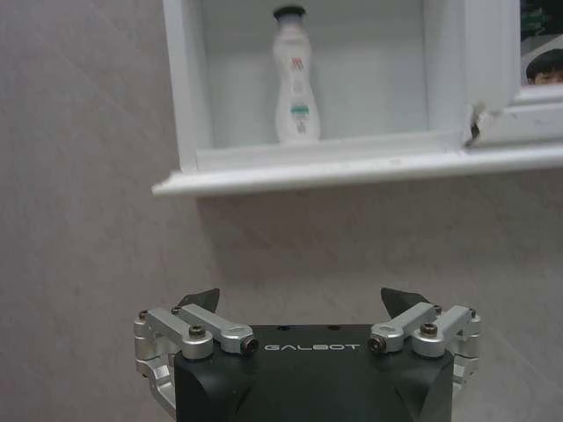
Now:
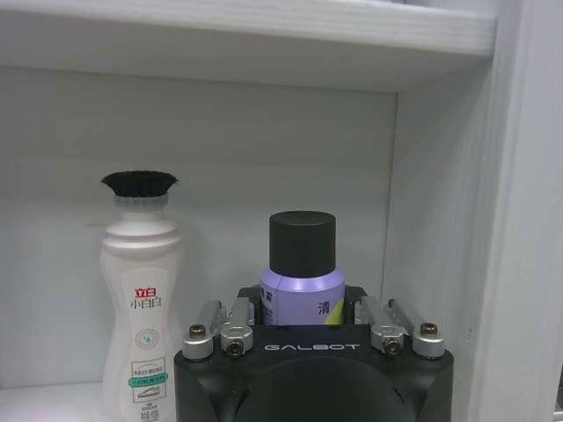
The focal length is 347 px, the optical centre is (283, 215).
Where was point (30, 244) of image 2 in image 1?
[227, 74]
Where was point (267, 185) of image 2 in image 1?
[351, 25]
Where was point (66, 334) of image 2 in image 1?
[246, 125]
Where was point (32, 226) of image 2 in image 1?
[228, 64]
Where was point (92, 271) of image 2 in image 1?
[258, 86]
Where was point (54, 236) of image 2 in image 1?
[238, 69]
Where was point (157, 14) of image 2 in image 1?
out of view
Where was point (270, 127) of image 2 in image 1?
out of view
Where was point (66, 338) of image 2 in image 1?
[246, 127]
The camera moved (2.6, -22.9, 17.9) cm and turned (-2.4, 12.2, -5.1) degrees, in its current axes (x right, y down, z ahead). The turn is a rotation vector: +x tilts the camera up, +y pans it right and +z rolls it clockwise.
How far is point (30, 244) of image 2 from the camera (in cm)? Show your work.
Same point in image 1: (227, 74)
Lens distortion: small
With the camera's turn undone = (227, 74) rotated by (2.4, -12.2, 5.1) degrees = (160, 40)
Shift in y = 40 - 244 = -204 px
Pixels from centre = 40 - 215 = -175 px
Depth = (focal length · move down - pixels from centre · move ahead) / shift = (347 · (-22.9) - (-175) · 17.9) / (-204) = (-7946.3 - (-3132.5)) / (-204) = -4813.8 / (-204) = 23.6 cm
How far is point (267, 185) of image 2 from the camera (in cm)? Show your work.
Same point in image 1: (351, 25)
Lens distortion: small
With the camera's turn undone = (351, 25) rotated by (2.4, -12.2, 5.1) degrees = (294, 14)
Shift in y = 14 - 185 = -171 px
Pixels from centre = 14 - 215 = -201 px
Depth = (focal length · move down - pixels from centre · move ahead) / shift = (347 · (-22.9) - (-201) · 17.9) / (-171) = (-7946.3 - (-3597.9)) / (-171) = -4348.4 / (-171) = 25.4 cm
